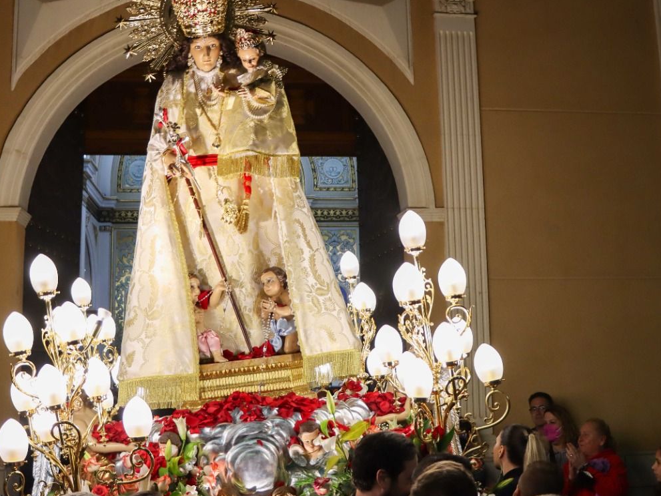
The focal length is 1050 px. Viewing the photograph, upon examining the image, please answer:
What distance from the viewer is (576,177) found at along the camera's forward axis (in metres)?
8.81

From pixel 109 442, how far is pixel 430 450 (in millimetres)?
1473

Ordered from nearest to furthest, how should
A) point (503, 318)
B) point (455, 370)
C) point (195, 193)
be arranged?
1. point (455, 370)
2. point (195, 193)
3. point (503, 318)

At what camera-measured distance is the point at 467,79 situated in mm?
8772

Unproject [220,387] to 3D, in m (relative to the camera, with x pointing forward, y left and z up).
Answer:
(5.17, 0.54, -0.69)

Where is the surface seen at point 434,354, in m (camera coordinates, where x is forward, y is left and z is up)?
(4.57, -0.45, -0.46)

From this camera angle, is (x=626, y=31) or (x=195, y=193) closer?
(x=195, y=193)

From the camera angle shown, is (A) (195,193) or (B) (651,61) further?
(B) (651,61)

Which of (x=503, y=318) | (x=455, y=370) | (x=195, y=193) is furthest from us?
(x=503, y=318)

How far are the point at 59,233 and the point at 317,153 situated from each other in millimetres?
3507

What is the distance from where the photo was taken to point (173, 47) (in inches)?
211

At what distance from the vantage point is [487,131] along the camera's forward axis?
8756mm

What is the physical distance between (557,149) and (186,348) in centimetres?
471

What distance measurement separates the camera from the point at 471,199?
860 centimetres

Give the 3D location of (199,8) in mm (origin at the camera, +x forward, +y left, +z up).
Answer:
(5176, 653, 1191)

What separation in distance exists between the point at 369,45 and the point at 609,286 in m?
2.80

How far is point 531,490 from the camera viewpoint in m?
4.28

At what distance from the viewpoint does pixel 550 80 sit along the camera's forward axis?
891 centimetres

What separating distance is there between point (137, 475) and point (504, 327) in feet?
15.4

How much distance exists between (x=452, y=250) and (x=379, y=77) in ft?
5.15

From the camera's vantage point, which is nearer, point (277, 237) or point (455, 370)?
point (455, 370)

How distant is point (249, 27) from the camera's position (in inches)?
212

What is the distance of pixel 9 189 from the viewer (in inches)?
324
